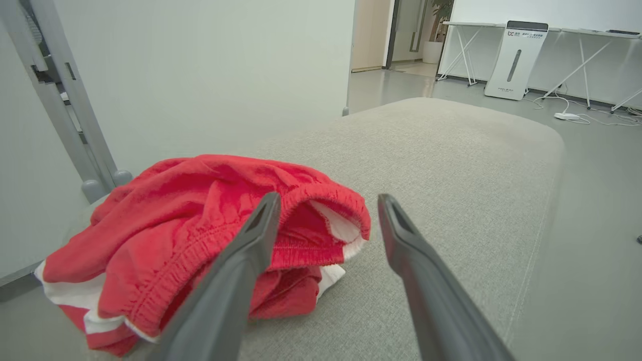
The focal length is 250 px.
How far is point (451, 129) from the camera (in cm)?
55.2
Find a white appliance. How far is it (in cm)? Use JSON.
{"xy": [524, 34], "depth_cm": 212.2}
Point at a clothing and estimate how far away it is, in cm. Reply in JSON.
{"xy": [119, 279], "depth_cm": 14.0}
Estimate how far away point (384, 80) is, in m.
2.97
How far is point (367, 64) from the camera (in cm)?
332.8
